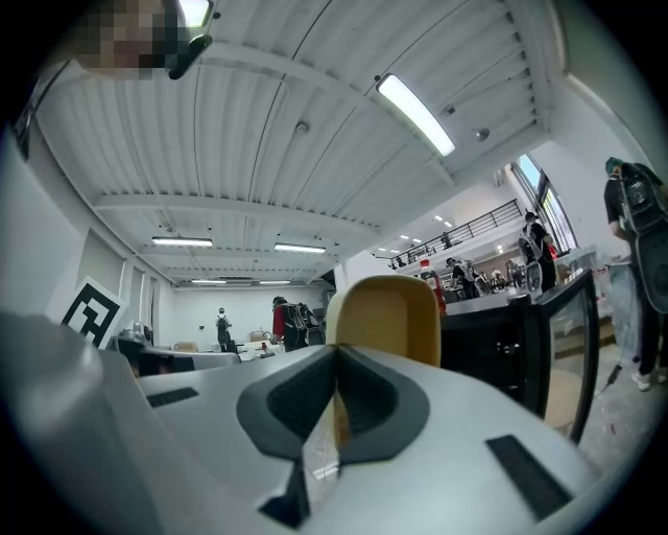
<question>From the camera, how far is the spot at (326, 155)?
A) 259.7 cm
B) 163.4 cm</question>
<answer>B</answer>
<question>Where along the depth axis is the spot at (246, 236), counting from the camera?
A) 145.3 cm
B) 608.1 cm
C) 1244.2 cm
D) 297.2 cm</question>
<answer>D</answer>
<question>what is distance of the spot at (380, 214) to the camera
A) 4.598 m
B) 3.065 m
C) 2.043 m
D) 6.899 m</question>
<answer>B</answer>
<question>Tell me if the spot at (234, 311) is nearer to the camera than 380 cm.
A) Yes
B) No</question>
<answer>B</answer>
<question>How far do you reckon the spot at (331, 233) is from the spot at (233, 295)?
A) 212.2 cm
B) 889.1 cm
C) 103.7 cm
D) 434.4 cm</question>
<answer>D</answer>
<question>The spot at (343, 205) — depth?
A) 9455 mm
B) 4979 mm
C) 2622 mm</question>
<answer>C</answer>
